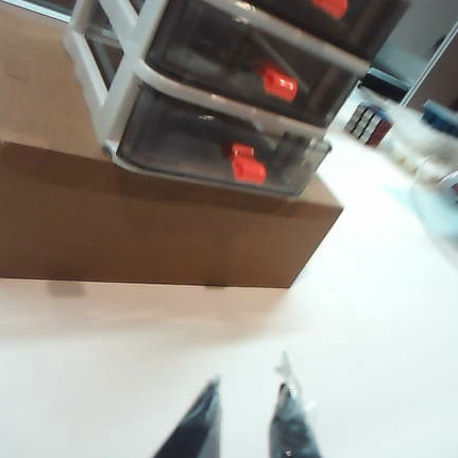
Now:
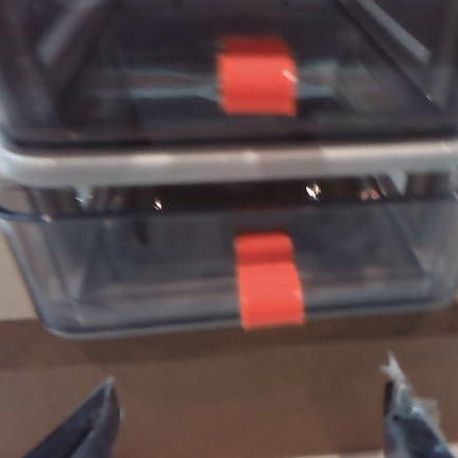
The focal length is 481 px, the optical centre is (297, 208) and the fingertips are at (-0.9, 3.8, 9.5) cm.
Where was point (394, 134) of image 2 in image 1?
[301, 118]
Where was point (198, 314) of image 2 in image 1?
[201, 173]
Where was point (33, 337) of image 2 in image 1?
[95, 171]
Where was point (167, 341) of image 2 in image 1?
[163, 190]
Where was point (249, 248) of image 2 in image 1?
[238, 150]
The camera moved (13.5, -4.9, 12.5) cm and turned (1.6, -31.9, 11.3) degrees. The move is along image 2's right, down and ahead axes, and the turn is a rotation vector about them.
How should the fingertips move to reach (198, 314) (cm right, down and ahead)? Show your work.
Same point in image 1: (201, 173)
Lens distortion: small
With the camera's turn undone = (201, 173) rotated by (-1.6, 31.9, -11.3) degrees = (472, 178)
Disparity in x = 472 − 198 = 274 px
Pixels from centre = 472 − 297 = 175 px
Depth = (focal length × move right − pixels from centre × move ahead) / disparity = (481 × 13.5 − 175 × 12.5) / 274 = (6493.5 − 2187.5) / 274 = 4306 / 274 = 15.7 cm
Right of the camera = (x − centre x) × depth / focal length = (198 − 297) × 15.7 / 481 = -3.2 cm
Down from the camera = (y − centre y) × depth / focal length = (314 − 208) × 15.7 / 481 = 3.5 cm
Offset = (right, down, depth) − fingertips = (-3.2, 3.5, 15.7) − (-0.9, 3.8, 9.5) = (-2.3, -0.3, 6.2) cm
Would the fingertips close on that exact spot? no
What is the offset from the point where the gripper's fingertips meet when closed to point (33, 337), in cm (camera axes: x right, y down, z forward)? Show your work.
Same point in image 1: (95, 171)
Lens distortion: small
With the camera's turn undone = (95, 171) rotated by (-1.6, 31.9, -11.3) degrees = (371, 199)
Disparity in x = 371 − 33 = 338 px
Pixels from centre = 371 − 297 = 74 px
Depth = (focal length × move right − pixels from centre × move ahead) / disparity = (481 × 13.5 − 74 × 12.5) / 338 = (6493.5 − 925) / 338 = 5568.5 / 338 = 16.5 cm
Right of the camera = (x − centre x) × depth / focal length = (33 − 297) × 16.5 / 481 = -9.1 cm
Down from the camera = (y − centre y) × depth / focal length = (337 − 208) × 16.5 / 481 = 4.4 cm
Offset = (right, down, depth) − fingertips = (-9.1, 4.4, 16.5) − (-0.9, 3.8, 9.5) = (-8.2, 0.6, 7.0) cm
Would the fingertips close on that exact spot? no
